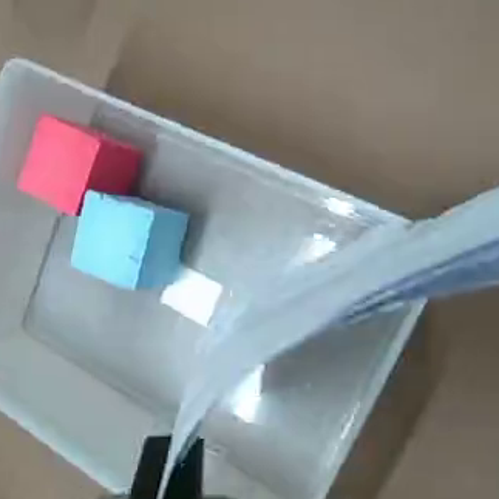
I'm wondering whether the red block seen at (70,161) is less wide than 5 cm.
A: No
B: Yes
A
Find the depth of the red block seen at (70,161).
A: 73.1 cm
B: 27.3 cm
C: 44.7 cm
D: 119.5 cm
C
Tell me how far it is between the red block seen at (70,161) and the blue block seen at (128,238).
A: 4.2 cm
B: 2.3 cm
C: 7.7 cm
C
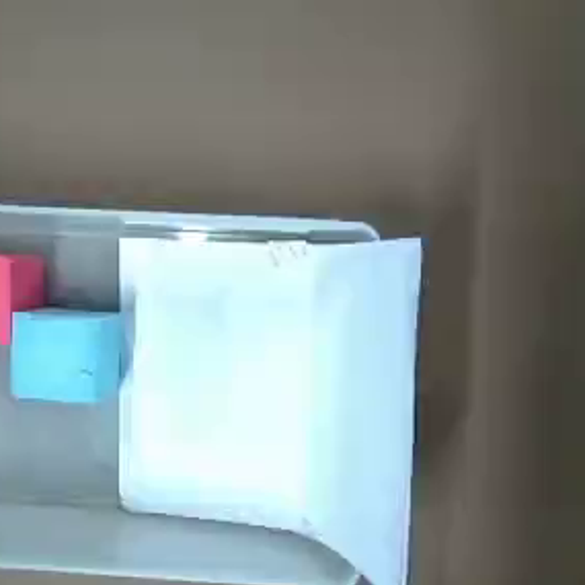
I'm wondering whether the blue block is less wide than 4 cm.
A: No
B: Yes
A
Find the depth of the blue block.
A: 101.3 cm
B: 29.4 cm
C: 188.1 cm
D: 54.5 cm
D
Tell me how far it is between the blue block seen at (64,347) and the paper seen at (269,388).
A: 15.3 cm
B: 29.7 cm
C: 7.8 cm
A
